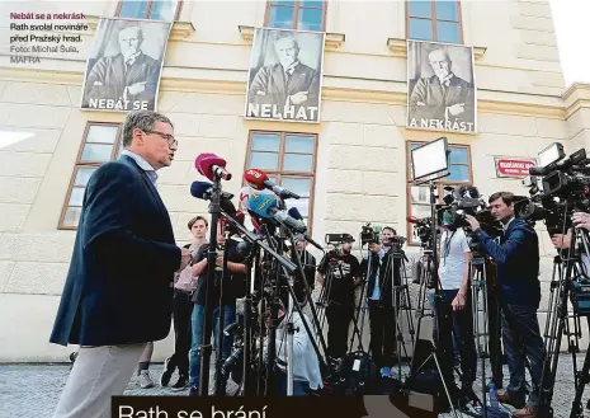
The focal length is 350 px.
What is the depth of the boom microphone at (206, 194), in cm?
189.1
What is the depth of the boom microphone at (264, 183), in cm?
203.3
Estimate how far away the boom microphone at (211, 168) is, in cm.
191.6
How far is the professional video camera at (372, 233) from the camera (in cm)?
402.5
